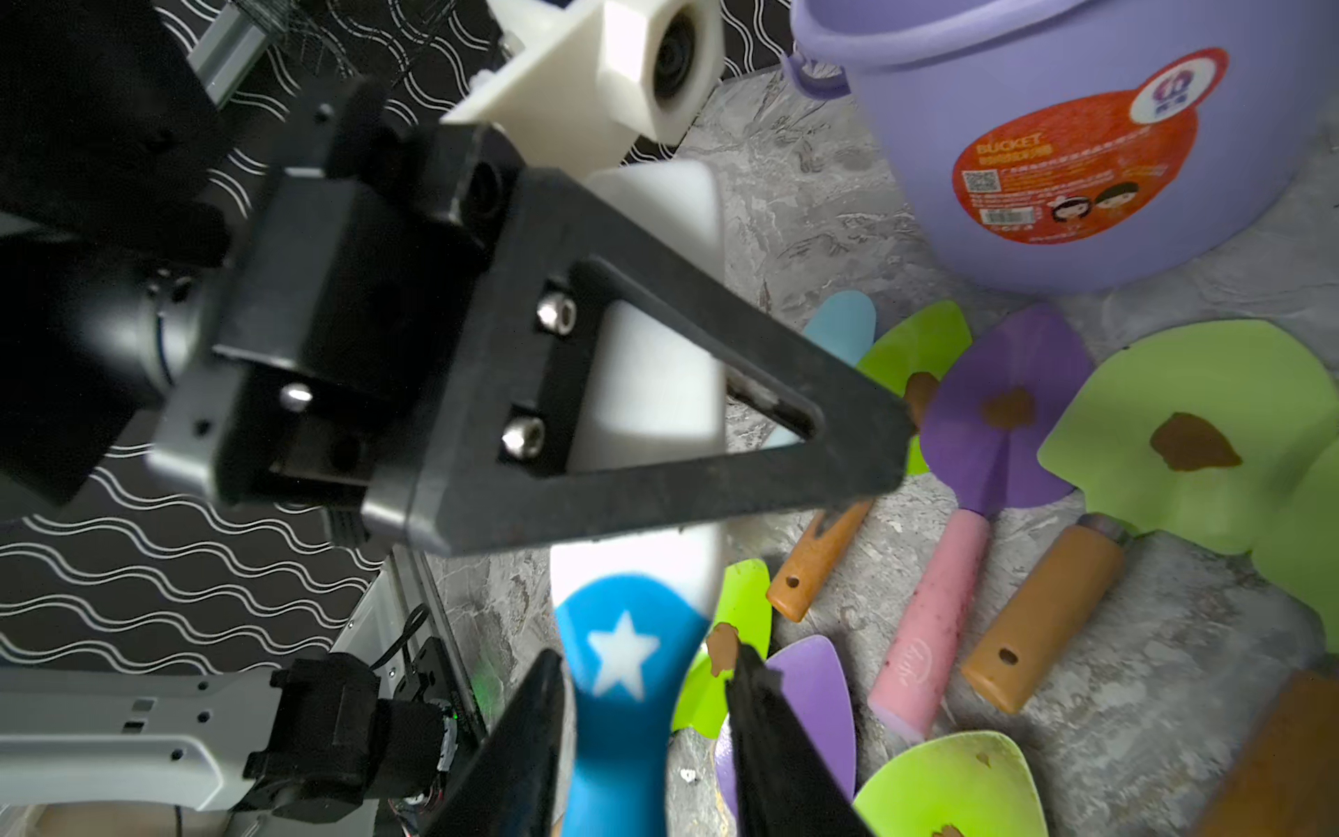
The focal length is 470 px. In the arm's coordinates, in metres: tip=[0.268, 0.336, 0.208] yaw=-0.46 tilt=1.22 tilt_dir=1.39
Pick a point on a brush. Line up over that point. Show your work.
Brush: at (653, 406)
Going straight down, the gripper lands at: (673, 680)
Gap right in the image ~ 0.018 m (as if seen from straight overhead; perspective puts the point's pixel left of the landing spot)
Gap up in the image ~ 0.038 m
Image right, in the arm's axes = (cos(yaw), sin(yaw)) = (cos(-0.46), sin(-0.46)) = (0.896, -0.444)
Image up, in the arm's axes = (-sin(yaw), cos(yaw)) = (0.444, 0.896)
Move = gap right * image right + gap up * image up = 0.018 * (0.896, -0.444) + 0.038 * (0.444, 0.896) = (0.033, 0.026) m
Target = tip + move = (0.268, 0.336) + (0.033, 0.026) = (0.301, 0.362) m
Length of the move = sqrt(0.033**2 + 0.026**2) = 0.042 m
Already lined up (within 0.02 m)? 0.042 >= 0.02, so no
